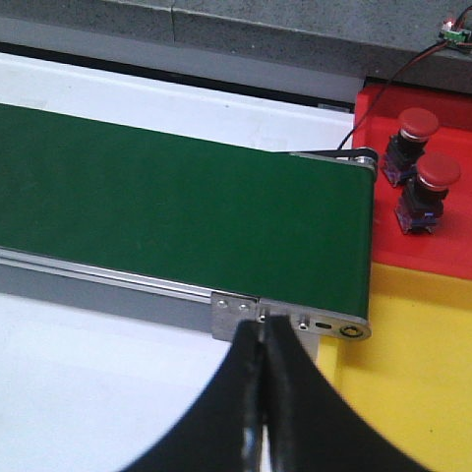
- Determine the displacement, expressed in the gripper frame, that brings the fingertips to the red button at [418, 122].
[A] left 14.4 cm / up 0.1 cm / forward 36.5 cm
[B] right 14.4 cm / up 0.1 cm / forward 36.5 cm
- [B] right 14.4 cm / up 0.1 cm / forward 36.5 cm
